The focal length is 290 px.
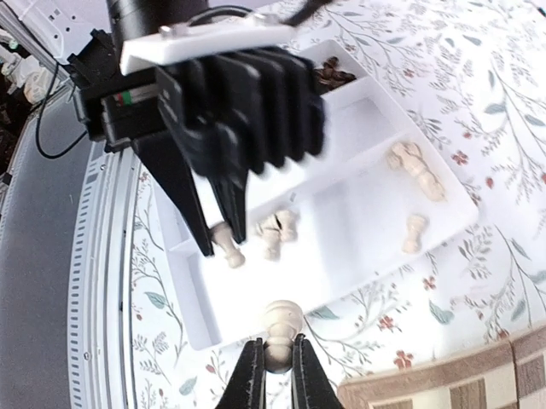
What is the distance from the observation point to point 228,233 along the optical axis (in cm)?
15.8

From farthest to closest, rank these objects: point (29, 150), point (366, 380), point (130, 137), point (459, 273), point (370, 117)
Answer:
1. point (29, 150)
2. point (370, 117)
3. point (459, 273)
4. point (366, 380)
5. point (130, 137)

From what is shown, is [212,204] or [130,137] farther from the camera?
[212,204]

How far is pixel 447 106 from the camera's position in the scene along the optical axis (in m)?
0.27

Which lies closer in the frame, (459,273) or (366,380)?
(366,380)

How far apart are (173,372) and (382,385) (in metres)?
0.20

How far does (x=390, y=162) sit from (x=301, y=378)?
0.777ft

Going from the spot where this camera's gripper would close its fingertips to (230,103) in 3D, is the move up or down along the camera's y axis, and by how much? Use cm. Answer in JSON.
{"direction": "up", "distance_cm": 7.2}

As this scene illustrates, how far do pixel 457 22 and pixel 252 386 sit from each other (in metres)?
0.49

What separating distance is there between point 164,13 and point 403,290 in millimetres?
255

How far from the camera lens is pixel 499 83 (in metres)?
0.26

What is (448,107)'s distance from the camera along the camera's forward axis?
27.2 centimetres

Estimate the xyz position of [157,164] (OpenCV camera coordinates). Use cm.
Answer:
(-5.2, -1.7, 12.1)

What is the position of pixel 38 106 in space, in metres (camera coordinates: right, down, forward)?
(-0.718, -0.294, 0.652)

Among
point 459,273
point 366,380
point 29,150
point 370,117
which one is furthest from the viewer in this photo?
point 29,150

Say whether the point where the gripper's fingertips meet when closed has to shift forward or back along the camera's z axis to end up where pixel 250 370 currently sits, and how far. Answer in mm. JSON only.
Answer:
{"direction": "back", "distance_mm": 21}

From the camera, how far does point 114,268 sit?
0.32 metres

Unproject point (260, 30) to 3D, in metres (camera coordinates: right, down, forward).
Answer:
(-0.003, -0.044, 0.065)

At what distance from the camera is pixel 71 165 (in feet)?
1.44

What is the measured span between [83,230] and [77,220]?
28mm

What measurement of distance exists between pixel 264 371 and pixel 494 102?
0.35 m

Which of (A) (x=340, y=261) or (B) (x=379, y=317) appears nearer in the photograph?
(B) (x=379, y=317)

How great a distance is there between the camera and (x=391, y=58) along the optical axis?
32.1 centimetres

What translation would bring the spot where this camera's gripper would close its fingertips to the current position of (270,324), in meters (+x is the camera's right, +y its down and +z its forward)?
(-0.003, -0.008, 0.007)

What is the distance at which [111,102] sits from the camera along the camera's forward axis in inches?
4.07

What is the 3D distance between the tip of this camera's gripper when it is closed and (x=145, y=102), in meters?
0.11

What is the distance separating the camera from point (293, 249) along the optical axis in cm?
26.4
